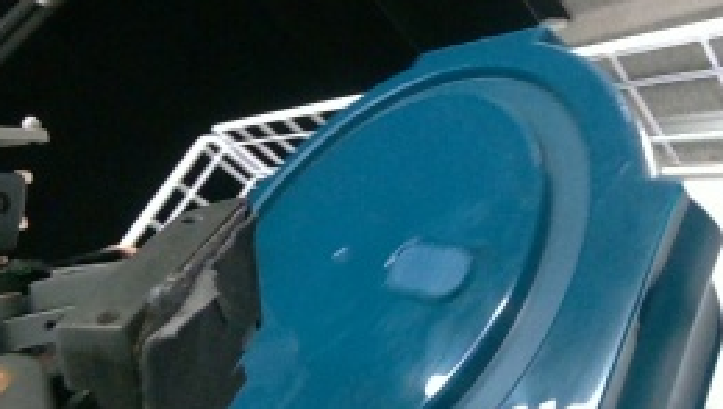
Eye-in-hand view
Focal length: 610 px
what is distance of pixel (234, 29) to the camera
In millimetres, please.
~1065 millimetres
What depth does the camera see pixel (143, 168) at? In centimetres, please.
~102.7 centimetres
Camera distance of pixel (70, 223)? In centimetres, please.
~99.5 centimetres
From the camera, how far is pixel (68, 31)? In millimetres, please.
~939 millimetres
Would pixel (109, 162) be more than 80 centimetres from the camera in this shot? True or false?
true
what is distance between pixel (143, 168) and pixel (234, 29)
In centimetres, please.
~27.9 centimetres
